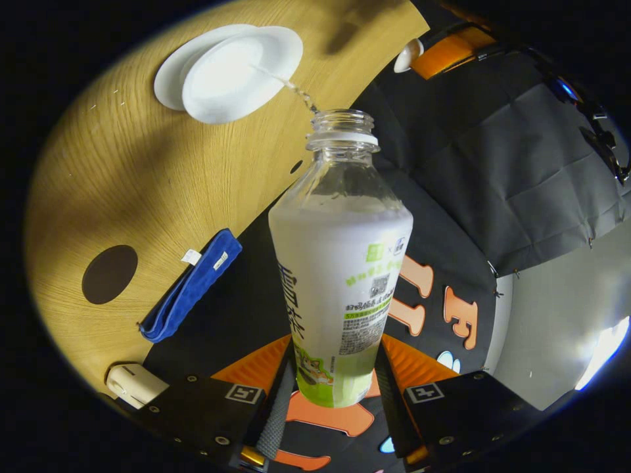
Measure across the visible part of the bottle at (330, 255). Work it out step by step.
Real size ~ 4.9 cm
Edges: (273, 240), (398, 273)
Size in the image = sqrt((398 - 273)**2 + (273 - 240)**2) = 129 px
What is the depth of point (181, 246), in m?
0.296
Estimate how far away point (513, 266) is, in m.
1.038
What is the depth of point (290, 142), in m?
0.387
